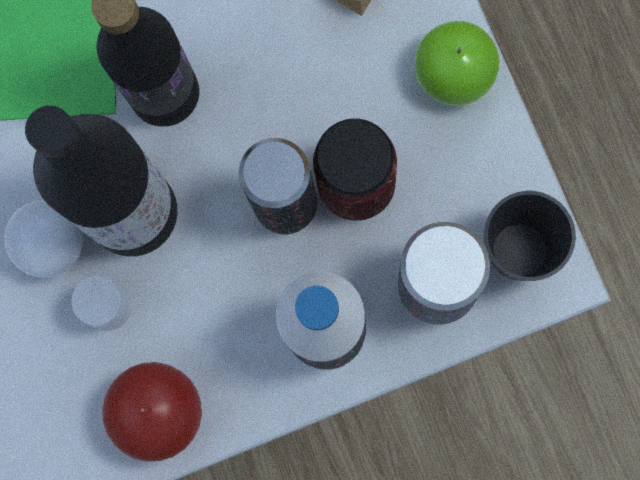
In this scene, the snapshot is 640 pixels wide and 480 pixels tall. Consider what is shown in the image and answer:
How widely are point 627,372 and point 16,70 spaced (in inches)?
42.78

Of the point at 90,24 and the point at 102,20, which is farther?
the point at 90,24

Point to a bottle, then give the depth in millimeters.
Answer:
(322, 320), 962 millimeters

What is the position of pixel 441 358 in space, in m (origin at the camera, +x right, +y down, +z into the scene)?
(0.099, 0.096, 1.143)

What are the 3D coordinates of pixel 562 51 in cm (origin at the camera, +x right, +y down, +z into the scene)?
(35.2, -27.3, 204.0)

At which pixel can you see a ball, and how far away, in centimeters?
(42,240), 110.9 centimeters

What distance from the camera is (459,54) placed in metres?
1.116

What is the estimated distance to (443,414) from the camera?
6.457 ft

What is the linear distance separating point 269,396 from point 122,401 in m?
0.128

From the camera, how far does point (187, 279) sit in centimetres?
116.2

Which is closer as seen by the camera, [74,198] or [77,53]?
[74,198]

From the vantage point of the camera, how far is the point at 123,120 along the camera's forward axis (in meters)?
1.184

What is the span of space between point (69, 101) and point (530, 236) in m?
0.401

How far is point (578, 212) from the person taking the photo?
2003 millimetres

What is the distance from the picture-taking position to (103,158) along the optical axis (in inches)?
37.27

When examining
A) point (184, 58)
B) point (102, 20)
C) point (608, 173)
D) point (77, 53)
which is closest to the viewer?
point (102, 20)

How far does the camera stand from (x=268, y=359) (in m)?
1.149

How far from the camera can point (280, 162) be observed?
40.80 inches
